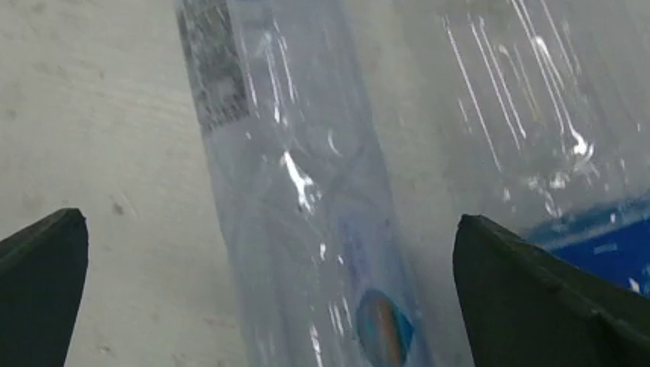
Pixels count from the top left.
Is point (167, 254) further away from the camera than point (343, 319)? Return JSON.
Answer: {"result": true}
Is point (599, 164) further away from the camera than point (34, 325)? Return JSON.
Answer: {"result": true}
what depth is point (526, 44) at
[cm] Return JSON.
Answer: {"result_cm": 23.9}
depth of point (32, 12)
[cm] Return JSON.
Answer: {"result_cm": 24.7}
